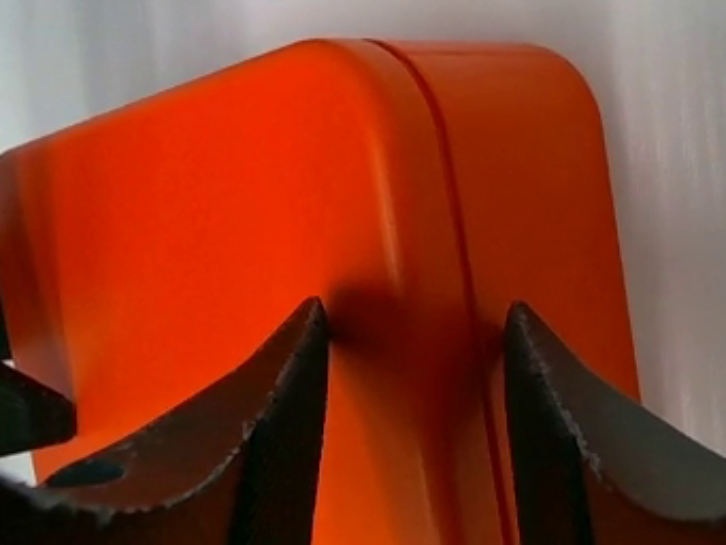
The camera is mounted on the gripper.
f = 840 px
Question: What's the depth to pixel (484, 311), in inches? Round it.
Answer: 6 in

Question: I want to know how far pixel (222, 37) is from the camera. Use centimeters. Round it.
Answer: 27 cm

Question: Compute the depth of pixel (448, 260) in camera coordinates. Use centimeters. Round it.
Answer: 14 cm

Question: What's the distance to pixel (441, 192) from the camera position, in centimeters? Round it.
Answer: 14 cm

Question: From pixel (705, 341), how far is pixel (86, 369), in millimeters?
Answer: 157 mm

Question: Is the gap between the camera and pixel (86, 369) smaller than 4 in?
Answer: No

